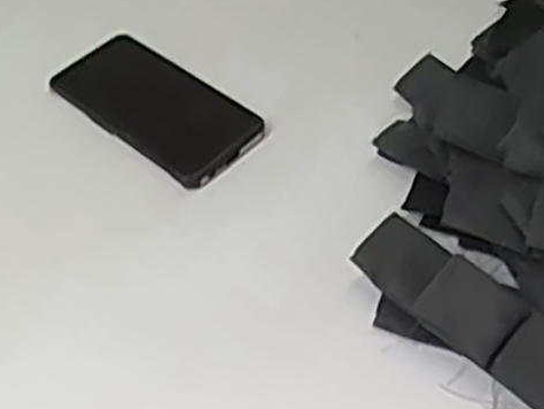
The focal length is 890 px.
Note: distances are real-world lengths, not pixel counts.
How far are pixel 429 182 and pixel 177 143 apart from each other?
19.1cm

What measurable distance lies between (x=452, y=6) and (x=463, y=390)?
1.192 ft

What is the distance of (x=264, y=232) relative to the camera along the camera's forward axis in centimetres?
58.5

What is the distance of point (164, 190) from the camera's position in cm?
62.2

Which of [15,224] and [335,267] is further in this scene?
[15,224]

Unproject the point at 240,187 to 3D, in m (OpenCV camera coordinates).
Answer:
(-0.021, -0.012, 0.618)

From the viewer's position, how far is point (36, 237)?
1.992 feet

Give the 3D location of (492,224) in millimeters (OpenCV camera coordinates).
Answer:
(130, 12, 518)

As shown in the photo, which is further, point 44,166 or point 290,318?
point 44,166

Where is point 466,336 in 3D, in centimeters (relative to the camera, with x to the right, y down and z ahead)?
(10.8, 7.3, 49.1)

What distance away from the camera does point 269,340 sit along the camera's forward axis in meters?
0.529

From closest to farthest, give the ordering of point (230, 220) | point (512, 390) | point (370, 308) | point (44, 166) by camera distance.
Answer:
point (512, 390) < point (370, 308) < point (230, 220) < point (44, 166)

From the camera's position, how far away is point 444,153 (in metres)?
0.567

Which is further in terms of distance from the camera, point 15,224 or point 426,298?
point 15,224

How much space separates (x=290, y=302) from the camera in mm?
546

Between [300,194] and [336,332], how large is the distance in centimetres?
11.9

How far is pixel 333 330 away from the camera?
1.734ft

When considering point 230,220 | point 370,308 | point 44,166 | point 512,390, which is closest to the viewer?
point 512,390

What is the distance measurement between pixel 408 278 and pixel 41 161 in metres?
0.295

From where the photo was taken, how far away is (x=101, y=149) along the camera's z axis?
2.160 feet

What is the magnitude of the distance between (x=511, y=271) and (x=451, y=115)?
0.110m

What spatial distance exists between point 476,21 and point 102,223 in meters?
0.355

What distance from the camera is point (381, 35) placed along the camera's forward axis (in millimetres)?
750
